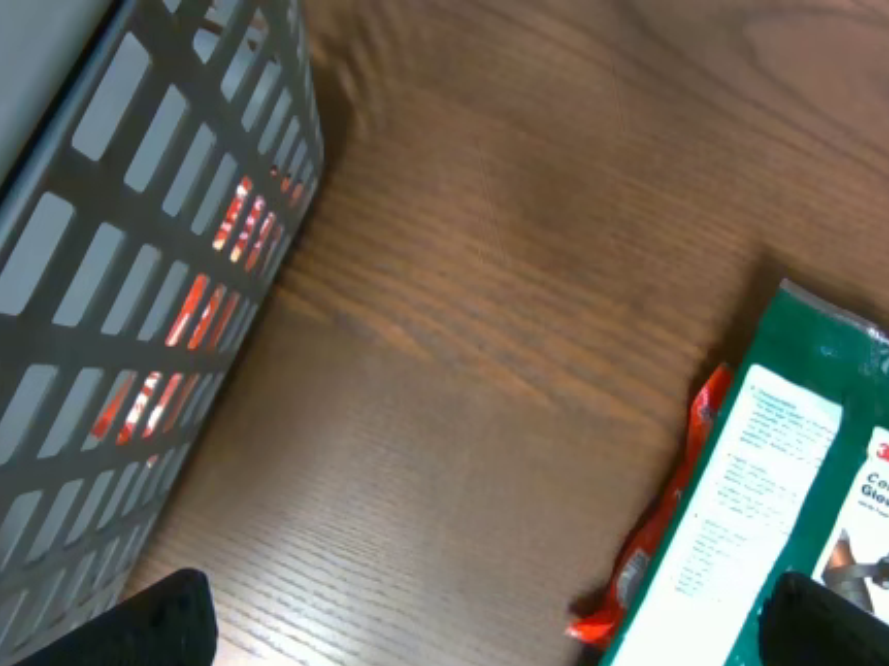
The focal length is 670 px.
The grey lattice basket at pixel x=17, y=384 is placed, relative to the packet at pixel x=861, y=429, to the left in this shot.
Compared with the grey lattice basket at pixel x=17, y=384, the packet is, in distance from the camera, farther.
